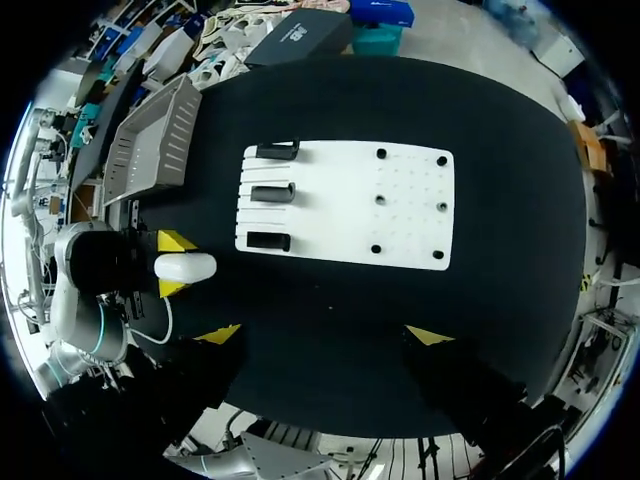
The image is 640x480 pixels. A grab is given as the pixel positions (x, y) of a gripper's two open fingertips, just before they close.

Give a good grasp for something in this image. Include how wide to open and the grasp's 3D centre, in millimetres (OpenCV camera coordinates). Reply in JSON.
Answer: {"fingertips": [[280, 167], [285, 139]], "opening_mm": 42, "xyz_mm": [-56, -133, 261]}

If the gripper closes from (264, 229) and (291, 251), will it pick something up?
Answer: No

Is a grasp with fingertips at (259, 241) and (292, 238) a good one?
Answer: No

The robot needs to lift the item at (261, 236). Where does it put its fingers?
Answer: [[273, 255], [275, 224]]

